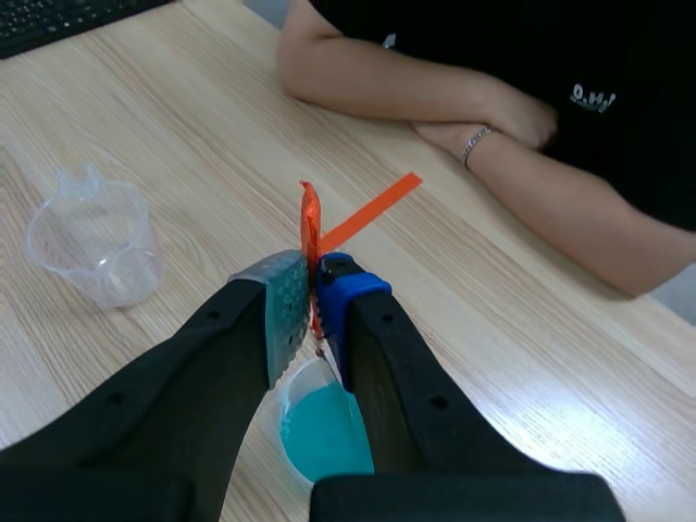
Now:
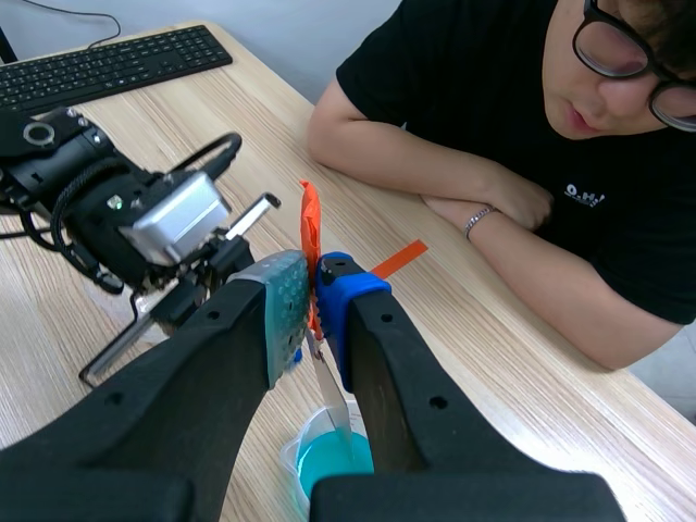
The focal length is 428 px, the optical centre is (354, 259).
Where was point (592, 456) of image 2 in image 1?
[614, 391]
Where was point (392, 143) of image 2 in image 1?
[372, 64]
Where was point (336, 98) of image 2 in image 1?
[304, 13]
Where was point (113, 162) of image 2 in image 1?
moved
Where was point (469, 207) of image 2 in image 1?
[465, 129]
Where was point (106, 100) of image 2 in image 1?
[51, 47]
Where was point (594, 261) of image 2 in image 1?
[610, 177]
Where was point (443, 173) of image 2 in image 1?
[433, 93]
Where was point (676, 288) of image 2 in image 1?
out of view
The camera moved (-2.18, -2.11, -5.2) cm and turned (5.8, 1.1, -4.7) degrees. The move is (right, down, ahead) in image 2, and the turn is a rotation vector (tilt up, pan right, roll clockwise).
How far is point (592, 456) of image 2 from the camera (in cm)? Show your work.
Match in image 1: (614, 391)
Lens distortion: small
Corrected for the turn = (614, 391) rotated by (-5.8, -1.1, 4.7) degrees = (599, 460)
Shift in x = 599 - 592 = 7 px, too small to triangulate
Depth by eye ≈ 43.7 cm
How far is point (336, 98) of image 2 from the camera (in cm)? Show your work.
Match in image 1: (304, 13)
Lens distortion: small
Corrected for the turn = (304, 13) rotated by (-5.8, -1.1, 4.7) degrees = (316, 64)
Shift in y = 64 - 98 = -34 px
Pixels from centre = 64 - 259 = -195 px
Depth = (focal length × move down - pixels from centre × move ahead) / shift = (428 × (-2.11) - (-195) × (-5.2)) / (-34) = (-903.08 - 1014) / (-34) = -1917.08 / (-34) = 56.4 cm
